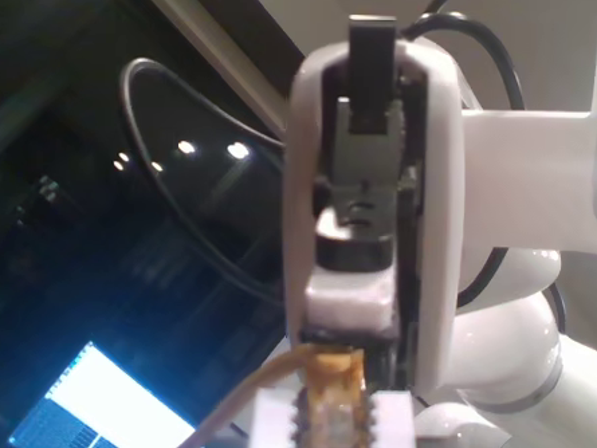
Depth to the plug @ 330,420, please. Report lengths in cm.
The camera is 12.8 cm from the plug @ 330,420.
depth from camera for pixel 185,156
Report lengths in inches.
Depth: 133.3 in.
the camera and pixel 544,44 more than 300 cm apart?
No
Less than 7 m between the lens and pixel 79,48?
Yes
